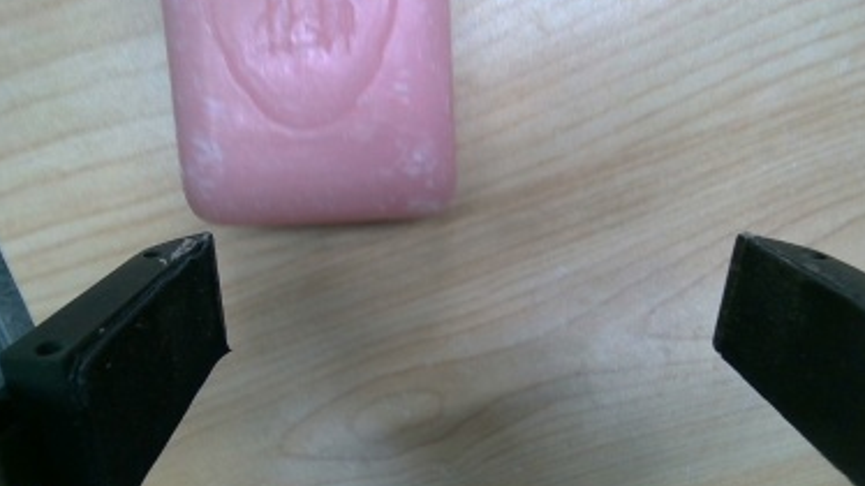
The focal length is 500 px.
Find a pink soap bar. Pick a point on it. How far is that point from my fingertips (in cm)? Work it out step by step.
Where the fingertips would meet: at (459, 276), depth ≈ 11.4 cm
Pink soap bar: at (308, 45), depth ≈ 8.7 cm
Ahead = object depth − fingertip depth = 8.7 − 11.4 = -2.7 cm
Right of the fingertips ≈ -2.8 cm
Down from the fingertips ≈ -4.2 cm
Distance = √(ahead² + right² + down²) = √((-2.7)² + (-2.8)² + (-4.2)²) = 5.7 cm
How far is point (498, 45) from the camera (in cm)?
11.7
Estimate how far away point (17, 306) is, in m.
0.13
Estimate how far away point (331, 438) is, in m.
0.13
